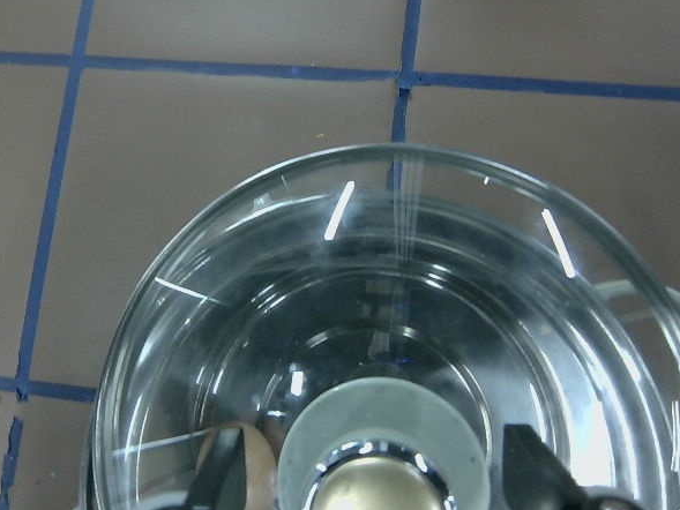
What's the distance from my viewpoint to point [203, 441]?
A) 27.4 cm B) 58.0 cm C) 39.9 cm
A
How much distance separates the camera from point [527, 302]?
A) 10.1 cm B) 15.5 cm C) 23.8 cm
C
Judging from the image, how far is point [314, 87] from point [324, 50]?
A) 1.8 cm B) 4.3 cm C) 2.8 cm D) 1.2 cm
C
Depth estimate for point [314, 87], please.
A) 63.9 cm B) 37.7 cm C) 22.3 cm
B
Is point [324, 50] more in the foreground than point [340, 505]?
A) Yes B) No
B
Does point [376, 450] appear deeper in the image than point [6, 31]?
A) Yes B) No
B
